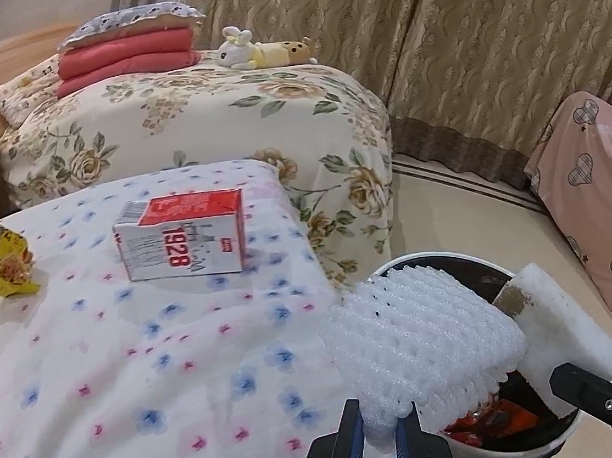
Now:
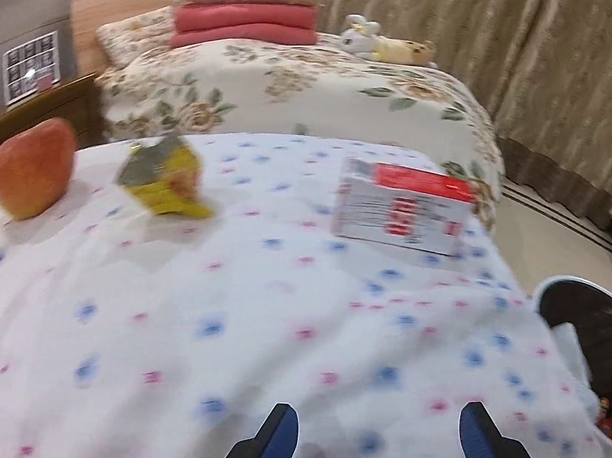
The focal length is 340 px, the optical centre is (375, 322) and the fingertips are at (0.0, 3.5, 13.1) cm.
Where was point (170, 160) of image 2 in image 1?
out of view
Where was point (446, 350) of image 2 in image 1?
[213, 381]
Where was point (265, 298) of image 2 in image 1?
[66, 360]
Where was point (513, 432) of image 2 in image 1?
out of view
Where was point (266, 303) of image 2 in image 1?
[66, 366]
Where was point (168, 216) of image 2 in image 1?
[12, 297]
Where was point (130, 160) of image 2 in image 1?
out of view
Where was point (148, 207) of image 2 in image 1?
out of view
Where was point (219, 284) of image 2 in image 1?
[38, 355]
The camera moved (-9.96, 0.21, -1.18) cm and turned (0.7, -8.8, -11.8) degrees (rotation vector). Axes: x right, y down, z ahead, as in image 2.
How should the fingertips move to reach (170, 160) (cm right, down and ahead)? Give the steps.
Same point in image 1: out of view, so can't triangulate
Depth: about 16.5 cm
Right of the camera: about -12.8 cm
Down from the camera: about -10.0 cm
From the fingertips = (right, down, depth) - fingertips = (-12.8, -10.0, 16.5) - (0.0, 3.5, 13.1) = (-12.8, -13.5, 3.4) cm
Would closing now pinch that exact spot? no
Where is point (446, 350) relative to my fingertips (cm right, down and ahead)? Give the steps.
Same point in image 1: (213, 381)
Lens distortion: too large to triangulate
Depth: about 17.7 cm
Right of the camera = (x - centre x) * depth / focal length = (446 - 375) * 17.7 / 340 = 3.7 cm
Down from the camera = (y - centre y) * depth / focal length = (350 - 322) * 17.7 / 340 = 1.5 cm
From the fingertips = (right, down, depth) - fingertips = (3.7, 1.5, 17.7) - (0.0, 3.5, 13.1) = (3.7, -2.0, 4.6) cm
Would closing now pinch that exact spot? no
